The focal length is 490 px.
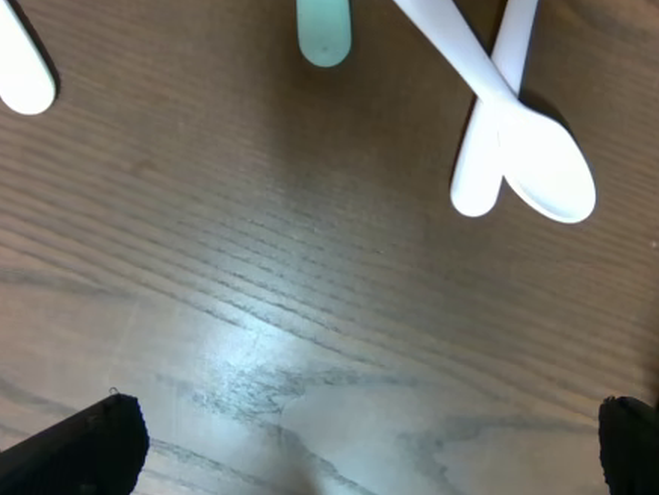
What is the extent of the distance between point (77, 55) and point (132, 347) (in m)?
0.131

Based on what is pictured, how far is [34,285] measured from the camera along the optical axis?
23.2 centimetres

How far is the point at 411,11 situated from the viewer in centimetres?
20.6

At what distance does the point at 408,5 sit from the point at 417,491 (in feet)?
0.768

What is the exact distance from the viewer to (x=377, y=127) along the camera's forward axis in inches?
8.59

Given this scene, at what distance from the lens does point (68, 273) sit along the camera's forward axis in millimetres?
231

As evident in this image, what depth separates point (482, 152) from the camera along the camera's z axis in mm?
215

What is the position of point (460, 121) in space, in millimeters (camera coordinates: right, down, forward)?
(59, -56, 217)

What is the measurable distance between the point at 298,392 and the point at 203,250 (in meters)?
0.082

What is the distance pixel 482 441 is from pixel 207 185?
0.185 m

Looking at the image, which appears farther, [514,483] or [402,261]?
[514,483]

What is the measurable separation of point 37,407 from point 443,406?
0.646 ft

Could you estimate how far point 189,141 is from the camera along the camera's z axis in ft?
0.721

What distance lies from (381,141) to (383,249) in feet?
0.160

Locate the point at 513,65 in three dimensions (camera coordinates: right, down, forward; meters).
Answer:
(0.080, -0.079, 0.207)

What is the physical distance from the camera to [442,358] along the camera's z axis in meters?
0.238

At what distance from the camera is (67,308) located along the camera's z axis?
0.234 metres

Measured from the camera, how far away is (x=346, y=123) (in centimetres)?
21.8

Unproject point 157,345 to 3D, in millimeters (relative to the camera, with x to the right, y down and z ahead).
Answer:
(-80, 46, 237)

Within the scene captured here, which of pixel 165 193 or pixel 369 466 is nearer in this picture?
pixel 165 193

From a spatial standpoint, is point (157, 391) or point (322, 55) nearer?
point (322, 55)
